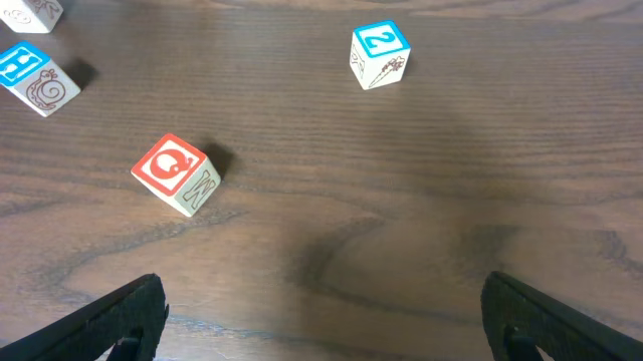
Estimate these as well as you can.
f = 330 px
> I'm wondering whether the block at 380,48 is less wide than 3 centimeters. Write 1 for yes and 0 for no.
0
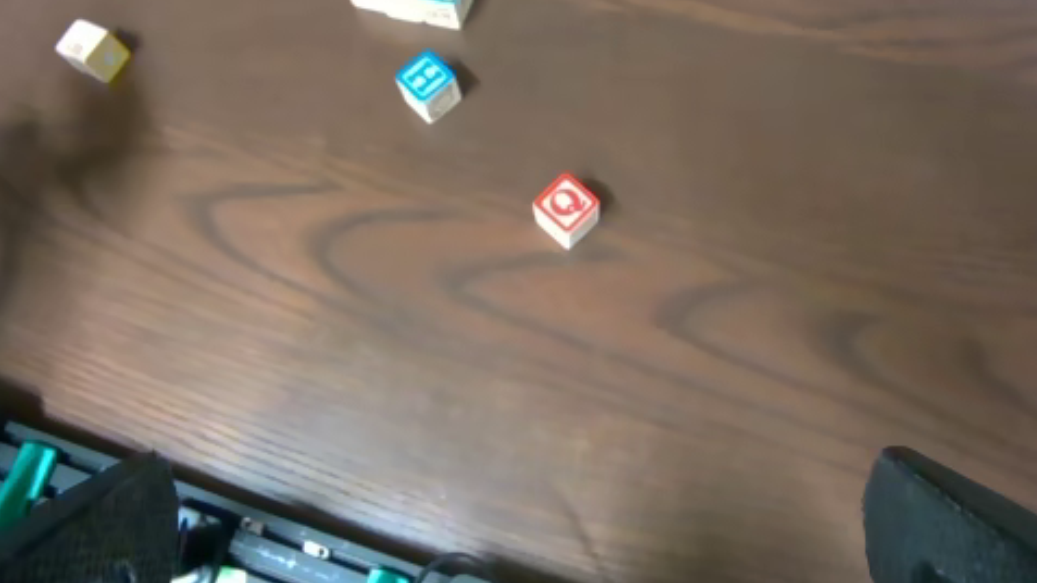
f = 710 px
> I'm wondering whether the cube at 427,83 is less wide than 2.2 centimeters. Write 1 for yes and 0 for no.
0
